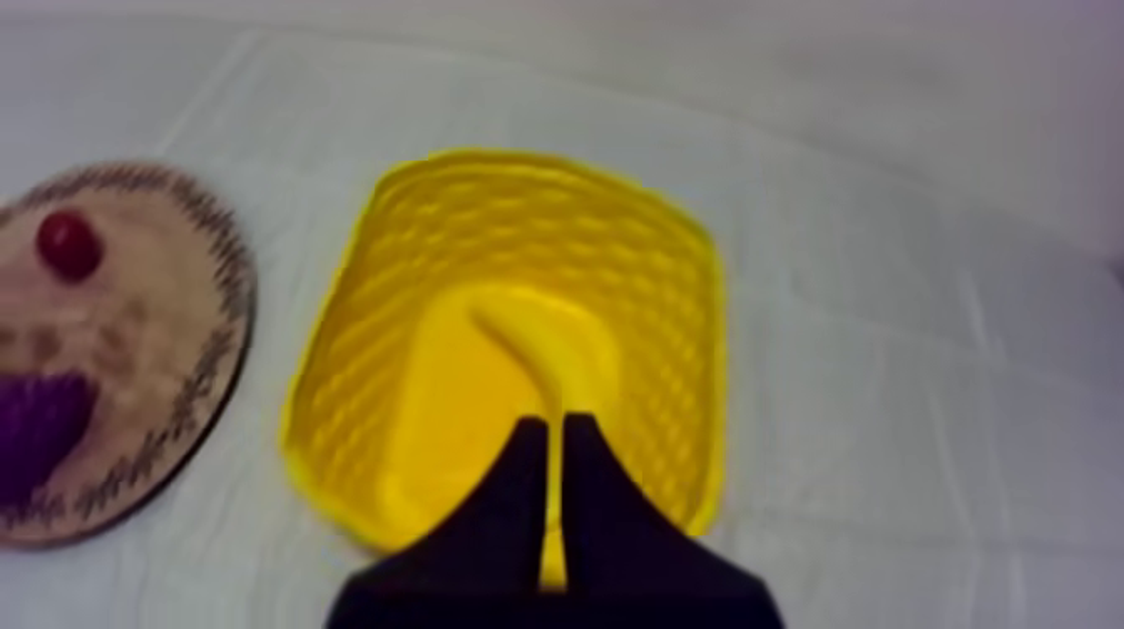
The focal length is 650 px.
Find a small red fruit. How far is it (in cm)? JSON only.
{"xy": [67, 241], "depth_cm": 33.1}
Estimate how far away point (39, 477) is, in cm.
26.5
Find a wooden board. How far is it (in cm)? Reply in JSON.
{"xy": [146, 327], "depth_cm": 34.3}
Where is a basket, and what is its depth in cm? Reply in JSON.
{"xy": [524, 305], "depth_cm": 40.2}
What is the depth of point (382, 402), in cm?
33.3
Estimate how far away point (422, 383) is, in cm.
36.3
